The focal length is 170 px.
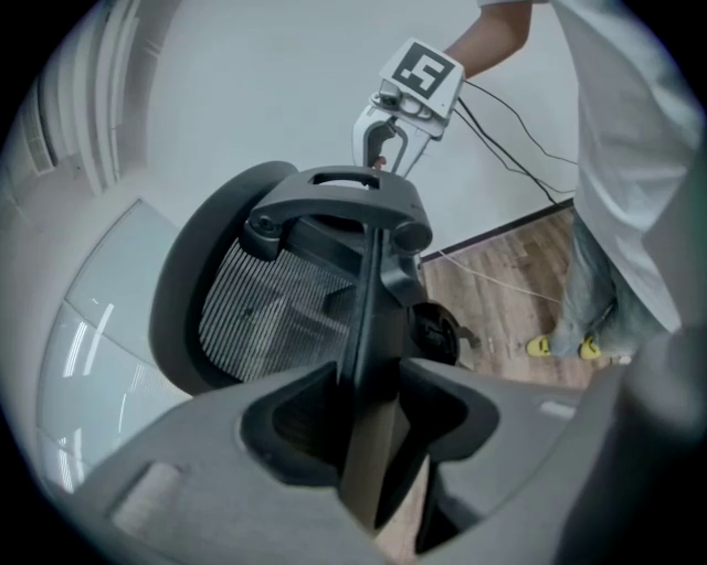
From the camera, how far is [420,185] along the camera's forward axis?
0.847 m

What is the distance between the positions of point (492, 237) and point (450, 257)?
33.8 centimetres

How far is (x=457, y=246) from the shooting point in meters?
1.109

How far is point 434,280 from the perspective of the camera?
3.844ft

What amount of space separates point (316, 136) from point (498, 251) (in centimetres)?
129.3

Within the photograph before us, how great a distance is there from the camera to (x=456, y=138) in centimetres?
60.2

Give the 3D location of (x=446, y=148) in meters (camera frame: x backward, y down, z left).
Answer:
(-0.654, -0.679, -0.438)

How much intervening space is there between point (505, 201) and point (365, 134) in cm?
111.9

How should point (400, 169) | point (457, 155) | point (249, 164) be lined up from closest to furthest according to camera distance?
point (400, 169)
point (457, 155)
point (249, 164)

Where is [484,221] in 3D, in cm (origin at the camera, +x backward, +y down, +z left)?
(-92.7, -40.7, -82.6)

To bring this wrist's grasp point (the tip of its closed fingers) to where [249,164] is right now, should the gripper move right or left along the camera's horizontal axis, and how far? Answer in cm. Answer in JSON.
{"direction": "left", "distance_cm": 71.8}

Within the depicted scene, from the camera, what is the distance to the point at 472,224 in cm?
96.6

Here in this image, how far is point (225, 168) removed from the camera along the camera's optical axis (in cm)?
82.6

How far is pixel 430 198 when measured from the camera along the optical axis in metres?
0.892

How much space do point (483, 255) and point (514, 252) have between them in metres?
0.207

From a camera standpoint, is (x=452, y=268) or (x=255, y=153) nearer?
(x=255, y=153)

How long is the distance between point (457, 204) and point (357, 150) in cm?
94.8

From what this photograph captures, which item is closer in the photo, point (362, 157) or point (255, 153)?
point (362, 157)

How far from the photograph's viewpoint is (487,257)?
3.131 feet

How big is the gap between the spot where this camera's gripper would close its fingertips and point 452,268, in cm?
120.8

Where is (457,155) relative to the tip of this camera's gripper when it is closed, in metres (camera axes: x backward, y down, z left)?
(-0.557, -0.714, -0.497)

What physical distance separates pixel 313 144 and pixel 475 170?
891 millimetres

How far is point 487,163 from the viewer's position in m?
0.654

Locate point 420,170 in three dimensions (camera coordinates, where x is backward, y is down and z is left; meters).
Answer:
(-0.776, -0.605, -0.324)

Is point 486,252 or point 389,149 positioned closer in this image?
point 389,149

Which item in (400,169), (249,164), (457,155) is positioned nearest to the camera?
(400,169)
